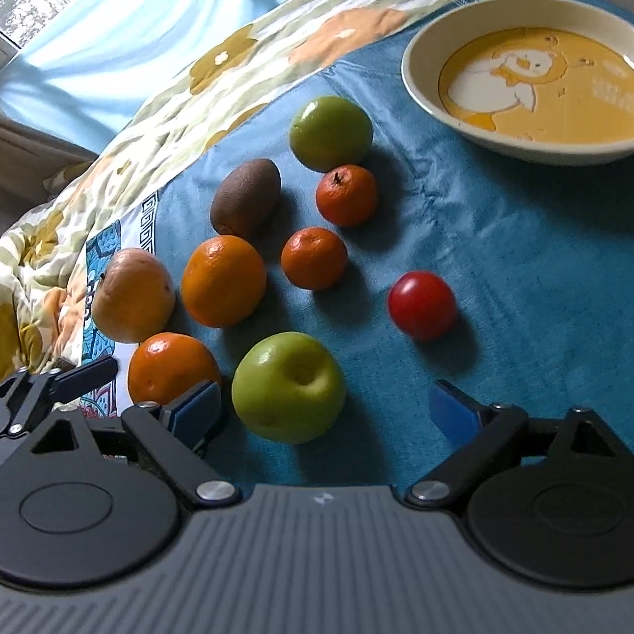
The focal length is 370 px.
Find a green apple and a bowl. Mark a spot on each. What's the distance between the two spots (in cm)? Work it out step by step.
Green apple: pixel (288, 382), depth ≈ 15.6 cm
Bowl: pixel (544, 79), depth ≈ 19.2 cm
Difference across the image ≈ 26.1 cm
Depth difference = 19.2 - 15.6 = 3.6 cm
Distance = √(difference across the image² + depth difference²) = √(26.1² + 3.6²) = 26.3 cm
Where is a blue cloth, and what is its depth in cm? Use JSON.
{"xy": [577, 274], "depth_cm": 14.9}
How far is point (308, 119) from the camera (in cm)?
21.9
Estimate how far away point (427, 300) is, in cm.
16.2
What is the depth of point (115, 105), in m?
1.279
